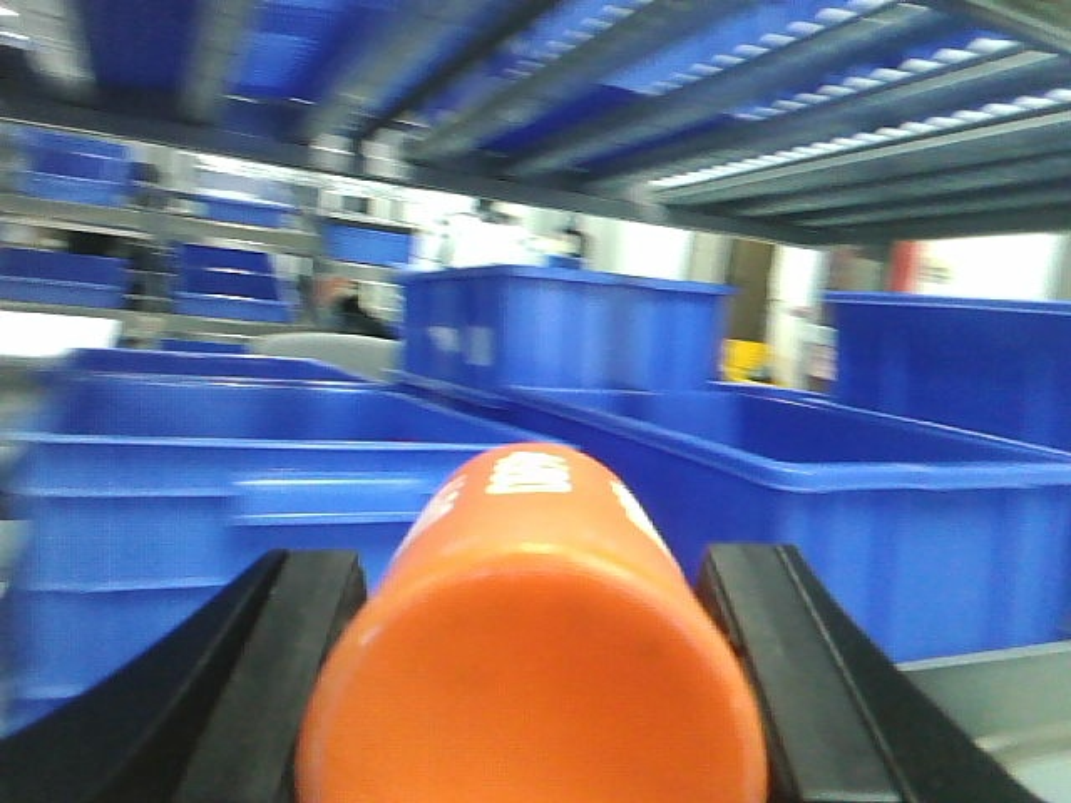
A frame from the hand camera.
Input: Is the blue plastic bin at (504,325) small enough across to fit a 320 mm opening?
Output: yes
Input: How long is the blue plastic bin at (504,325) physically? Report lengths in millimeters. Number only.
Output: 474
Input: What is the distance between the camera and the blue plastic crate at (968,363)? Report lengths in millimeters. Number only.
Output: 957
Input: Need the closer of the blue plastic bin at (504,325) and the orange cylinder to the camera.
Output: orange cylinder
